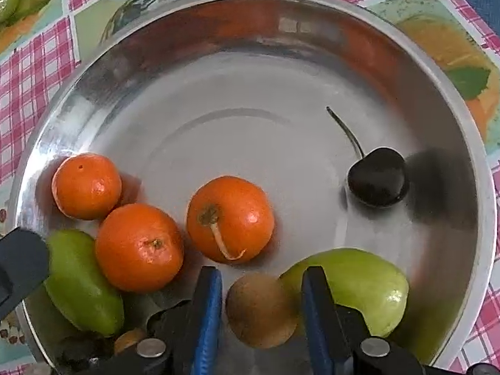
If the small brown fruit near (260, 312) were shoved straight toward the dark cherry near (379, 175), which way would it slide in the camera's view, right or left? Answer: Right
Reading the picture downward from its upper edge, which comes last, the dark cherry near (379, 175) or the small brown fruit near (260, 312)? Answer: The small brown fruit
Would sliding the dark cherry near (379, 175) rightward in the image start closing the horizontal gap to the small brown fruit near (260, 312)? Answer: No
